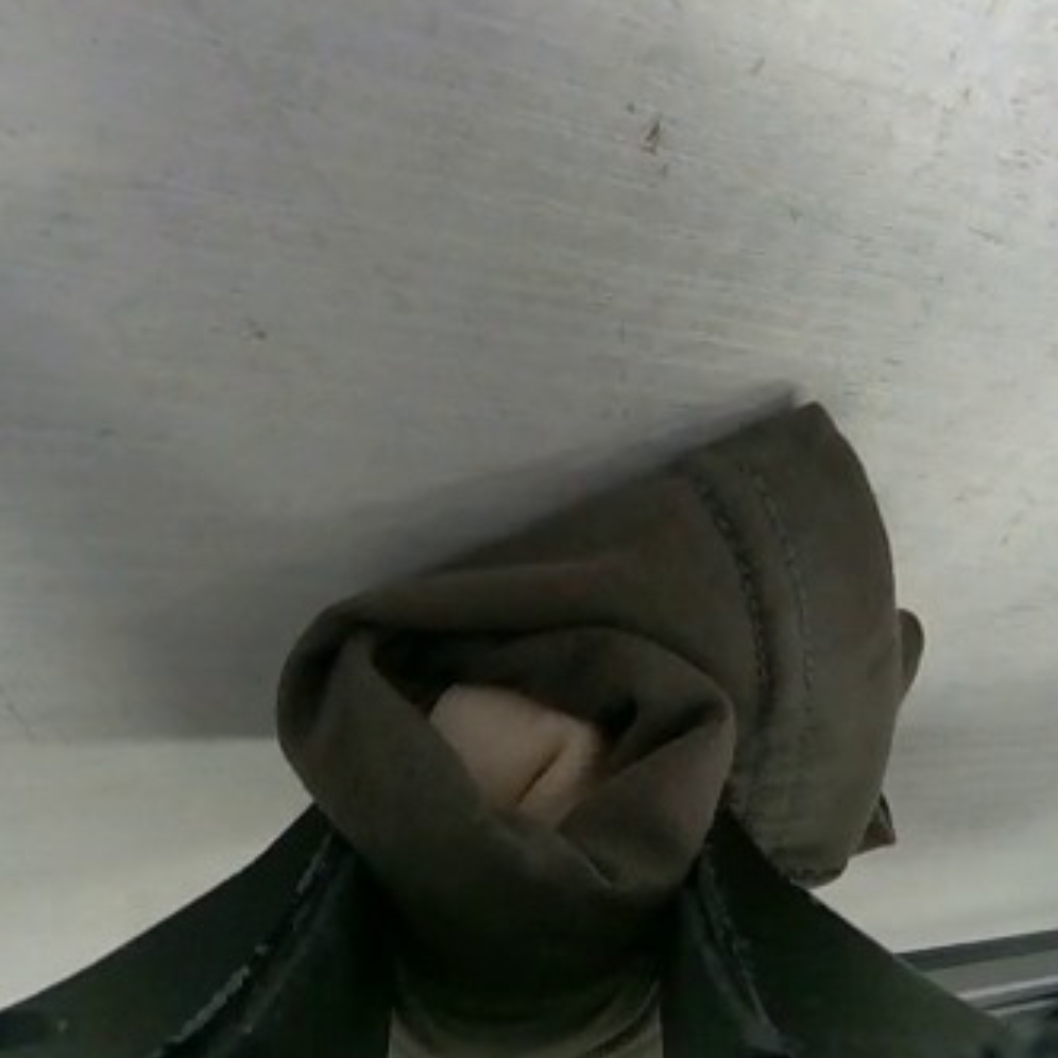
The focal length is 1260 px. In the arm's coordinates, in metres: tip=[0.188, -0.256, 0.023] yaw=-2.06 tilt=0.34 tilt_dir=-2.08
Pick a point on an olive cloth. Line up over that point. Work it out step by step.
Olive cloth: pixel (527, 721)
Where the gripper would land: (537, 783)
Offset right in the image ≈ -0.004 m
Offset up in the image ≈ 0.029 m
Image right, in the arm's axes = (cos(yaw), sin(yaw)) = (cos(-2.06), sin(-2.06)) = (-0.470, -0.883)
Image up, in the arm's axes = (-sin(yaw), cos(yaw)) = (0.883, -0.470)
Move = offset right * image right + offset up * image up = -0.004 * (-0.470, -0.883) + 0.029 * (0.883, -0.470) = (0.027, -0.010) m
Goal = tip + move = (0.188, -0.256) + (0.027, -0.010) = (0.215, -0.266) m
Length of the move = sqrt(0.027^2 + (-0.010)^2) = 0.029 m
Lined up before moving (within 0.02 m)? 0.029 >= 0.02, so no
